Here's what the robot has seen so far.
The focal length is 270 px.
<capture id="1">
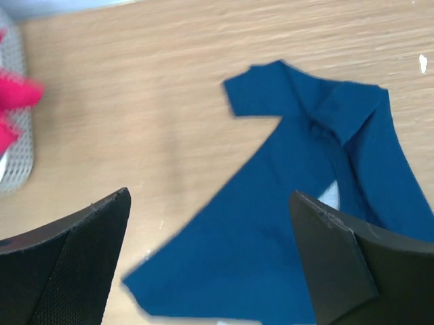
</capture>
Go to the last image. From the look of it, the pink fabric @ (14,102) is 13.7 inches from the camera.
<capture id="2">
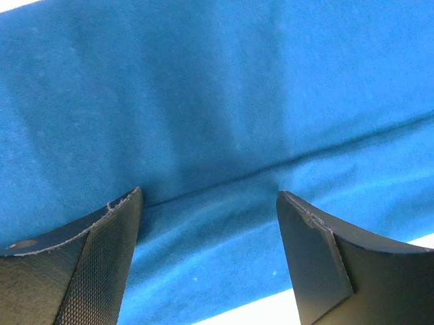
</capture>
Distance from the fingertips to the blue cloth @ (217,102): 2.0 inches.
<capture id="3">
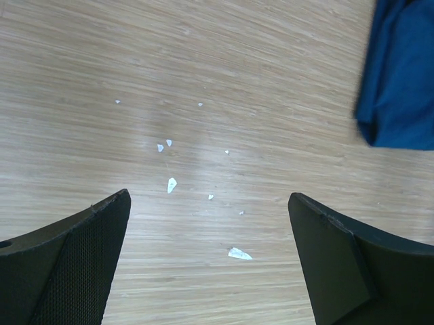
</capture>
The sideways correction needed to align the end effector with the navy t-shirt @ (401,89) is 10.1 inches right.
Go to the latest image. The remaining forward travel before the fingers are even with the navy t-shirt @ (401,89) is 8.8 inches.
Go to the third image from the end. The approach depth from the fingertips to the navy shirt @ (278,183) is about 6.2 inches.
